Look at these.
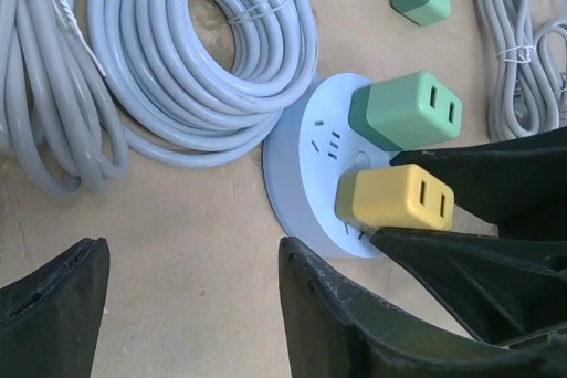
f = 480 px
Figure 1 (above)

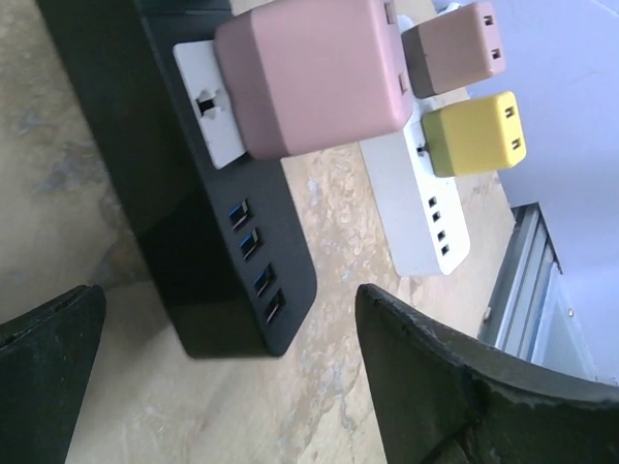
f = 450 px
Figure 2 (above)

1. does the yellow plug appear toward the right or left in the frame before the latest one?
right
